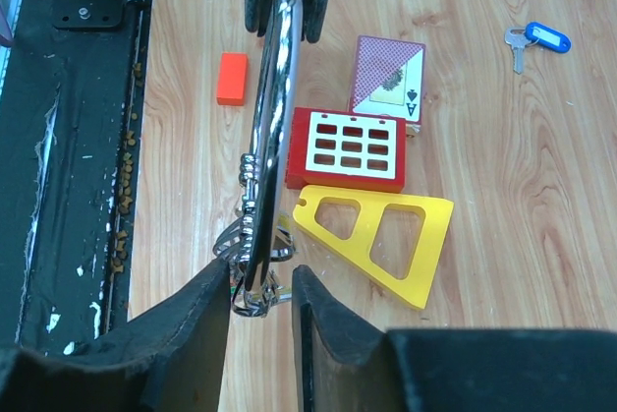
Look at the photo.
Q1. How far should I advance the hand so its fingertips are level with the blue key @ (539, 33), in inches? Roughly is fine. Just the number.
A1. 13

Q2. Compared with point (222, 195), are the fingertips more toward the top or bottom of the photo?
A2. bottom

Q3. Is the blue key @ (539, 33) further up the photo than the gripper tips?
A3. yes

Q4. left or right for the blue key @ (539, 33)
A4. right

